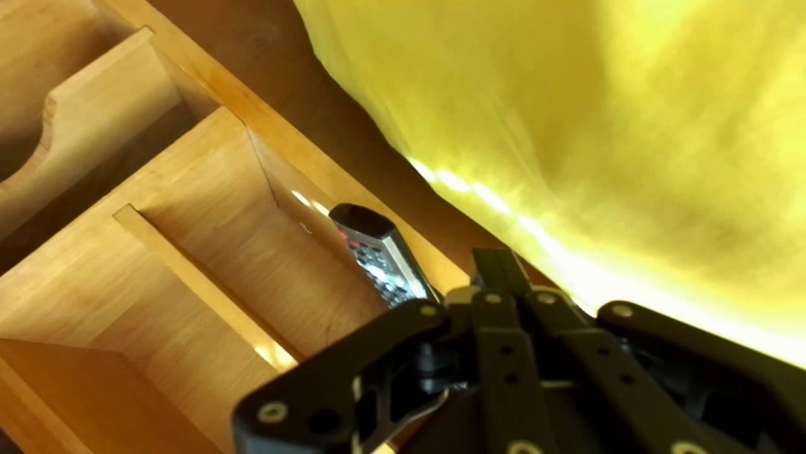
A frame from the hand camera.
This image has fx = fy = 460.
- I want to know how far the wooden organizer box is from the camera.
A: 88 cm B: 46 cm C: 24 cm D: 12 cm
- C
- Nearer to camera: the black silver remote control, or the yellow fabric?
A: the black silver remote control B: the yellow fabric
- B
